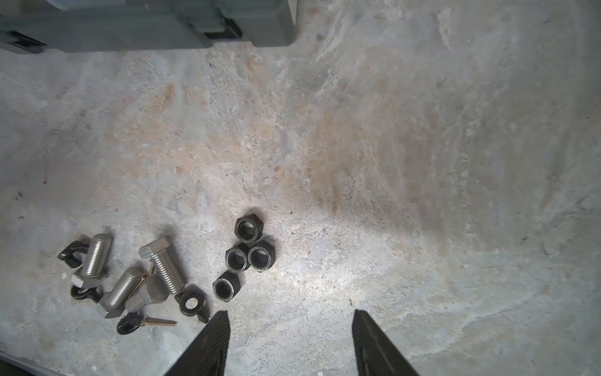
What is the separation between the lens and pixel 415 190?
0.494ft

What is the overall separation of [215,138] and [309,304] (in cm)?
15.7

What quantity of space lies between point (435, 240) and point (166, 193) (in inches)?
9.14

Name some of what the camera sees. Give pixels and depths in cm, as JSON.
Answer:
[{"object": "small brass wood screw", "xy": [159, 322], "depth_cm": 22.4}]

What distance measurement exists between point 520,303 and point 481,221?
5.9cm

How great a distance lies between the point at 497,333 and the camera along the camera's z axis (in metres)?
0.150

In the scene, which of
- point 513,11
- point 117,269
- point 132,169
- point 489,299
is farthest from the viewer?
point 117,269

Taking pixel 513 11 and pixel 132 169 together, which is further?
pixel 132 169

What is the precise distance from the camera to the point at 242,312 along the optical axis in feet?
0.649

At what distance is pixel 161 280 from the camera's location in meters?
0.196

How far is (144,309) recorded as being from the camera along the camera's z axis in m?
0.227

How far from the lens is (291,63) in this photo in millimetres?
159

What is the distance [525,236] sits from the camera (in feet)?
0.455

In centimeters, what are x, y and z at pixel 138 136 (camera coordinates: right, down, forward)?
(-14.5, -5.9, 20.0)

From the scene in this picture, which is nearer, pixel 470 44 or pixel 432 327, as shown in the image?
pixel 470 44

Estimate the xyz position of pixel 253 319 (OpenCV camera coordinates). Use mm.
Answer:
(-34, 102, 196)

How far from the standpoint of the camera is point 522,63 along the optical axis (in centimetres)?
12.8

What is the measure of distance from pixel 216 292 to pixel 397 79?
213 mm
